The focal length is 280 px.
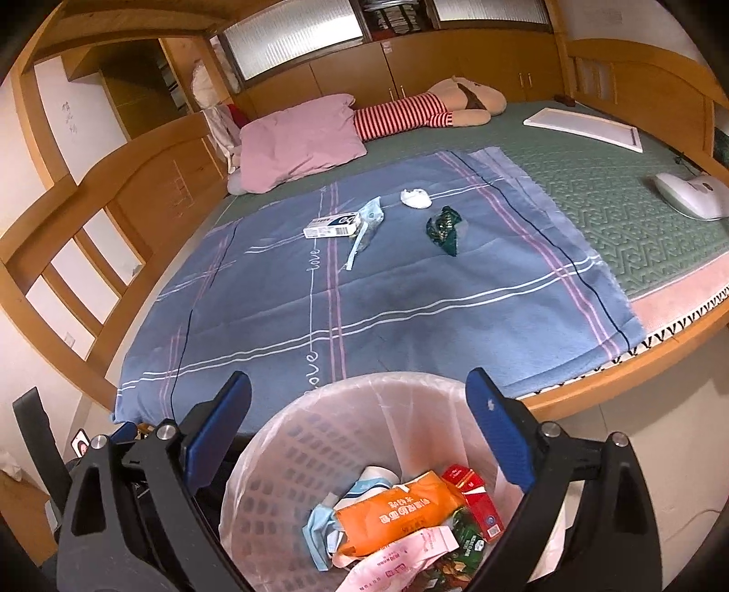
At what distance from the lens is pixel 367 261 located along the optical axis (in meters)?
0.475

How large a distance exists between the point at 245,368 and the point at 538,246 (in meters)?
0.487

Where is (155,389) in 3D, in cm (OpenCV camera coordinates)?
(-39.6, 17.9, 41.1)

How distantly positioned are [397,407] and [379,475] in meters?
0.141

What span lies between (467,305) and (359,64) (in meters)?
1.420

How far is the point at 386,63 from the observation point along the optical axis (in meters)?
1.070

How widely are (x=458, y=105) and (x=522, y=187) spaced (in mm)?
699

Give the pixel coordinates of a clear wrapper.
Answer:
(367,228)

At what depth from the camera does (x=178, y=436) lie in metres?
0.065

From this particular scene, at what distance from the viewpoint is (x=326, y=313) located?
0.416 meters

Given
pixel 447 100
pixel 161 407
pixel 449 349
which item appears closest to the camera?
pixel 449 349

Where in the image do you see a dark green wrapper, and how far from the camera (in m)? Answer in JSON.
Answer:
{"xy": [443, 229], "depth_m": 0.412}

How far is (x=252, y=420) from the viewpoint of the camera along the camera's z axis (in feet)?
1.077

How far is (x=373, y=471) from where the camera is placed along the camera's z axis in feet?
1.003

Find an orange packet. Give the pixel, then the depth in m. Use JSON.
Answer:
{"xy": [396, 512], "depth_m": 0.223}

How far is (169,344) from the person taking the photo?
1.617 feet

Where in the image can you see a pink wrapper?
(401, 553)

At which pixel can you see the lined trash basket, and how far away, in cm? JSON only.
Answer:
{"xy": [291, 437], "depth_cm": 24.5}

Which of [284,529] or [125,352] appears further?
[125,352]

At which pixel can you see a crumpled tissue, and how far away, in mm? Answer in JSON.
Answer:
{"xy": [414, 198], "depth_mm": 528}

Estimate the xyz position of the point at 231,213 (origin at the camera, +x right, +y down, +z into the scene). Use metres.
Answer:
(-0.490, -0.312, 0.953)

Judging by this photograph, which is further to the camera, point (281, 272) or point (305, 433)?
point (281, 272)

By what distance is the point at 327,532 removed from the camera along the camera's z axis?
0.236 metres
